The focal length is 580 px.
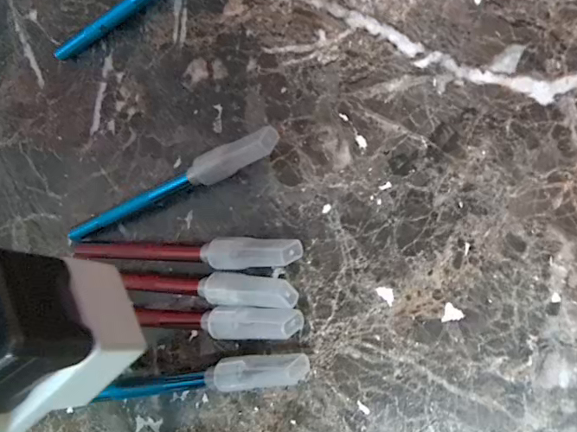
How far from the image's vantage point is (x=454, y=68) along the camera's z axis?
19.7 cm

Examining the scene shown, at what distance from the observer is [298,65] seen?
0.249 m

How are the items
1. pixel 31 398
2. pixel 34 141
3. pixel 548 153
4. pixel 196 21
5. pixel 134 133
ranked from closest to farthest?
pixel 548 153 < pixel 31 398 < pixel 196 21 < pixel 134 133 < pixel 34 141

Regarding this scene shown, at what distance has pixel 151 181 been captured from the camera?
1.036ft

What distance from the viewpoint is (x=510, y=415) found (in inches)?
7.20

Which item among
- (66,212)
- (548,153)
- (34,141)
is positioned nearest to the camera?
(548,153)

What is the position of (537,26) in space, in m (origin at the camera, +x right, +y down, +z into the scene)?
(0.080, -0.058, 0.174)

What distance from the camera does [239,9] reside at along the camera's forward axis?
0.275m

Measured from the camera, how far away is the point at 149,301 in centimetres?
31.7

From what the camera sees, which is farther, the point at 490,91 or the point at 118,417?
the point at 118,417

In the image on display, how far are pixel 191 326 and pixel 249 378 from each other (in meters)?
0.044

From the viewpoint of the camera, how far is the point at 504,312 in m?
0.184

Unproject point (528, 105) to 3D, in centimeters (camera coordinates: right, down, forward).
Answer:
(7.7, -3.3, 17.7)

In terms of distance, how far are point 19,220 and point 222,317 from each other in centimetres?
18.1

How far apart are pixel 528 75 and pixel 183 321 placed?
0.182 meters

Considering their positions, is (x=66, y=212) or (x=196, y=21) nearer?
(x=196, y=21)

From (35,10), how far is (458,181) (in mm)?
290

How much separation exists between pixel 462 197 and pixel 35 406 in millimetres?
131

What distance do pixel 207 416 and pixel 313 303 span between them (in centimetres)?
7.7

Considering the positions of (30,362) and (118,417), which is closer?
(30,362)

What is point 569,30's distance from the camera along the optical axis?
166 mm

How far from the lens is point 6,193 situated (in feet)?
1.333

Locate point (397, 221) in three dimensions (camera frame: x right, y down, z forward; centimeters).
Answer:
(4.0, 0.2, 21.5)
